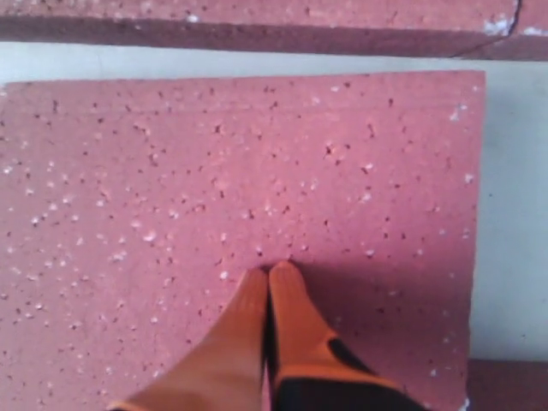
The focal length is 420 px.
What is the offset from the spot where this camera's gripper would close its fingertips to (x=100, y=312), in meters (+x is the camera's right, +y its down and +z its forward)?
(-0.049, 0.004, 0.003)

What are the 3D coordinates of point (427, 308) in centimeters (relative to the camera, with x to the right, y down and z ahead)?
(4.4, 3.4, 12.0)

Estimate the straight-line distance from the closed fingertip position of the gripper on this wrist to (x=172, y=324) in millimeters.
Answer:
30

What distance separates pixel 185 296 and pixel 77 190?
42 millimetres

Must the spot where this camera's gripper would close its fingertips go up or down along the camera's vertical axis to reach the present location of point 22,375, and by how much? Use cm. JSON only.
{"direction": "down", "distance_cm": 2.4}

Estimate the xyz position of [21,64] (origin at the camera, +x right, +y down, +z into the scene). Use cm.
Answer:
(-9.6, -4.7, 16.3)

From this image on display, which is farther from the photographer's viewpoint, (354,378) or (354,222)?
(354,222)

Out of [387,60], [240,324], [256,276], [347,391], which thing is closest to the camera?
[347,391]

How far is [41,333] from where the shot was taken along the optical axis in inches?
4.88

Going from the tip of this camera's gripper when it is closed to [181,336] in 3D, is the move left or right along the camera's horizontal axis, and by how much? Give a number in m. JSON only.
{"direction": "left", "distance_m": 0.026}

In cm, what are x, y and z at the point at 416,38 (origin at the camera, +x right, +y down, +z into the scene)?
(4.1, -4.2, 12.0)

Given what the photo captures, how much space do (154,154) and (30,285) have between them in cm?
5.3

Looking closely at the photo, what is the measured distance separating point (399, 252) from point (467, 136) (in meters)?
0.036

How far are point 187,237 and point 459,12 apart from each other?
0.303 feet

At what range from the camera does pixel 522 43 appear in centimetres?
11.8

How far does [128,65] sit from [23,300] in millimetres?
90

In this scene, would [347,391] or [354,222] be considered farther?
[354,222]

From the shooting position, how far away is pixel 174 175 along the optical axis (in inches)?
4.58

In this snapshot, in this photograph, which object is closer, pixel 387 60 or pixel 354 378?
pixel 354 378

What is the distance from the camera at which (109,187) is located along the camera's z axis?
0.384ft

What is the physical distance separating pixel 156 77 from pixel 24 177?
65 millimetres

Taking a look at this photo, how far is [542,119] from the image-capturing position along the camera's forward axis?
15.9cm

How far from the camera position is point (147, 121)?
11.4 cm

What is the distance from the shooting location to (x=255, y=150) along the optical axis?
11.5 cm

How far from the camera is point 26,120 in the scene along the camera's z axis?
11.5 cm

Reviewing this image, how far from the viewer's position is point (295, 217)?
0.117m

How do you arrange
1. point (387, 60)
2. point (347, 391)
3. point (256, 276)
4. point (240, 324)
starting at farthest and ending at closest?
point (387, 60) > point (256, 276) > point (240, 324) > point (347, 391)
